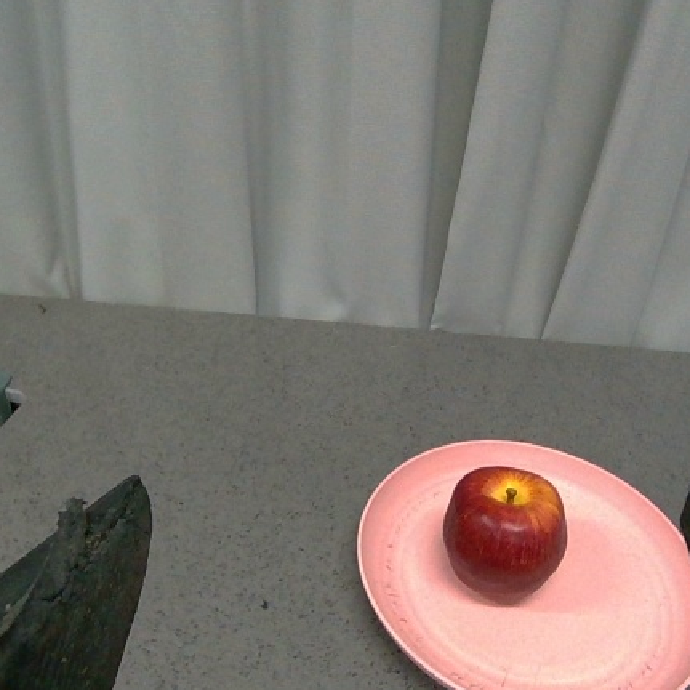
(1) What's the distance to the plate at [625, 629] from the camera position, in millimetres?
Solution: 401 mm
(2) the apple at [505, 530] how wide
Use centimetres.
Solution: 7.3 cm
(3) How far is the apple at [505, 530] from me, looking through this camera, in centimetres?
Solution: 37.6 cm
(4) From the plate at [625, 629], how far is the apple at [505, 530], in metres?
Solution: 0.110 m
